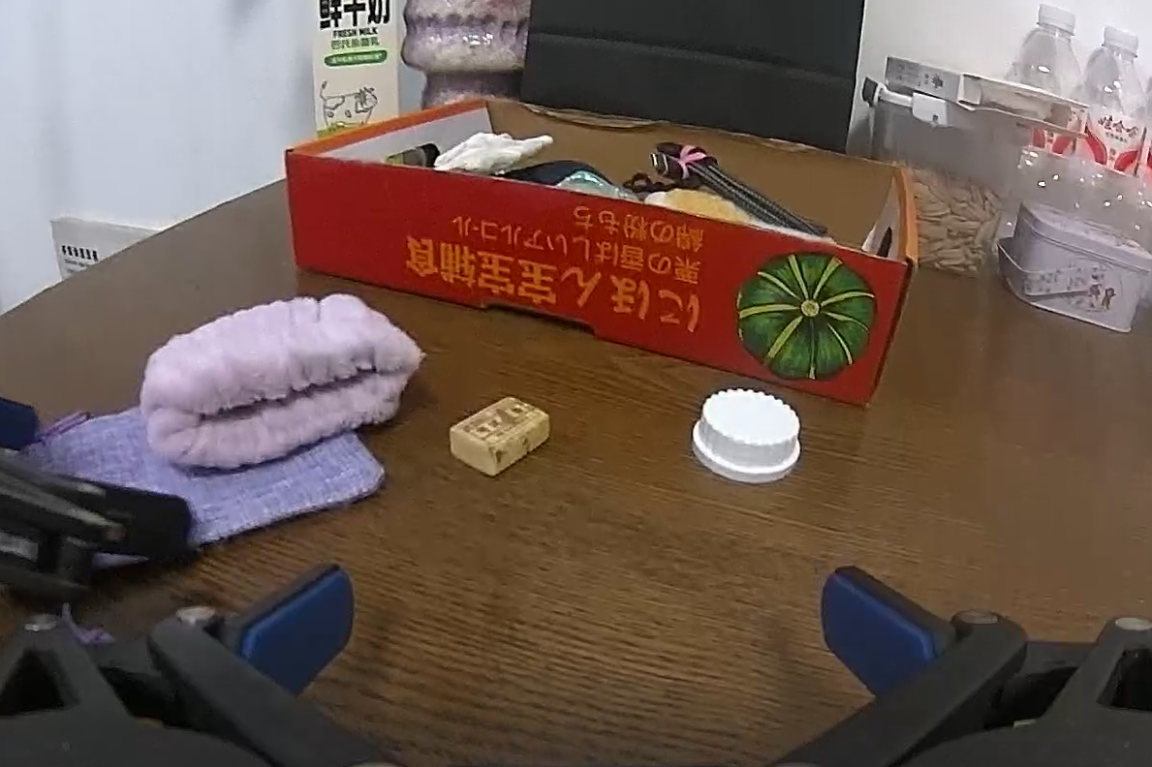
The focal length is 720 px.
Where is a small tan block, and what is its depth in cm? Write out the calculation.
Location: (503, 431)
Endpoints: (459, 459), (540, 410)
Size in the image = sqrt((540 - 459)^2 + (459 - 410)^2) = 95 px
Real size: about 3.4 cm
Depth = focal length * real size / size in the image = 720 * 3.4 / 95 = 25.8 cm
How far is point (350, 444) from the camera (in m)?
0.243
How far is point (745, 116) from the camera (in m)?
0.475
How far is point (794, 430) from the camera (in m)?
0.255
